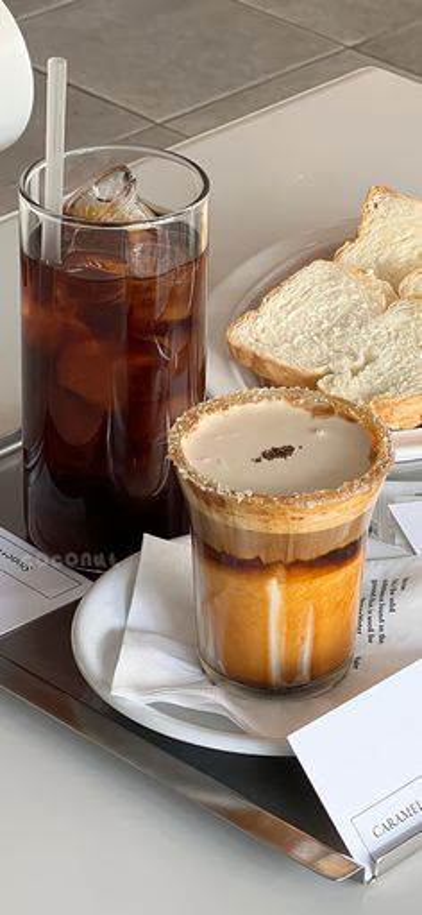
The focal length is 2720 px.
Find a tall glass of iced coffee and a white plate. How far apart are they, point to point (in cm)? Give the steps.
Tall glass of iced coffee: pixel (109, 348), depth ≈ 98.2 cm
White plate: pixel (168, 717), depth ≈ 91.2 cm
Offset in the image plane ≈ 12.8 cm
Depth offset = 98.2 - 91.2 = 7.0 cm
Straight-line distance = √(offset in the image plane² + depth offset²) = √(12.8² + 7.0²) = 14.6 cm
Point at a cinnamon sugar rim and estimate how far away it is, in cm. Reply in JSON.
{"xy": [297, 400], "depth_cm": 93.5}
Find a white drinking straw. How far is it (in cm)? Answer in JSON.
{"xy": [54, 154], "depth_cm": 97.6}
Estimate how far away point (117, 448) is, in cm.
100.2
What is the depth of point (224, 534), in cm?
89.8
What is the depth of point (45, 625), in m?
0.98
